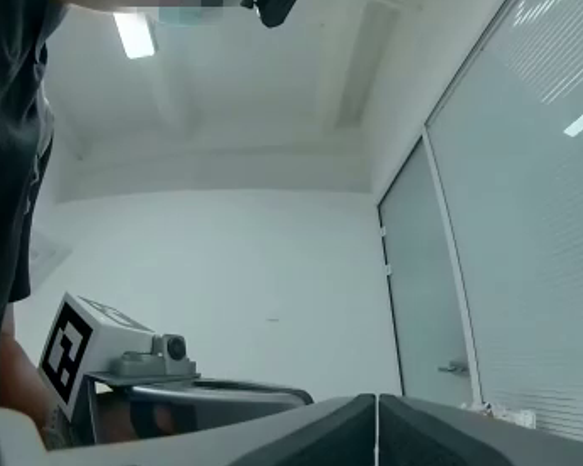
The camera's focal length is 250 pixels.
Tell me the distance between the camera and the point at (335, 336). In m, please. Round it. 1.8 m
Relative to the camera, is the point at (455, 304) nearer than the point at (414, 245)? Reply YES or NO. YES
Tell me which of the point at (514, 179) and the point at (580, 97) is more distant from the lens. the point at (514, 179)
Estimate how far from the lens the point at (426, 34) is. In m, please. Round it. 1.2 m
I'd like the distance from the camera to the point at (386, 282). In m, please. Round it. 1.9 m
